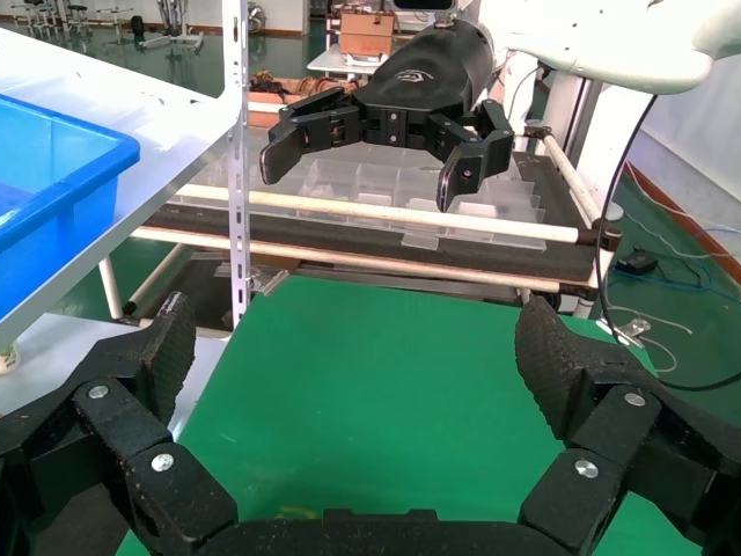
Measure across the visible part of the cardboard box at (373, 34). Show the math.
True span ≈ 31.8 cm
Edge pixels: (340, 34), (393, 34)
Apparent span = 393 − 340 = 53 px
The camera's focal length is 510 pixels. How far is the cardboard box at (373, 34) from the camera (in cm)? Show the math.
Distance = focal length × true span ÷ apparent span = 510 × 31.8 ÷ 53 = 306.0 cm
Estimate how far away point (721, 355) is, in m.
2.166
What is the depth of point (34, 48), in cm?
63.5
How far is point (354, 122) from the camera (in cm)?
32.5
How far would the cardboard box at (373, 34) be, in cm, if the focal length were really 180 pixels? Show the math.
Distance = focal length × true span ÷ apparent span = 180 × 31.8 ÷ 53 = 108.0 cm
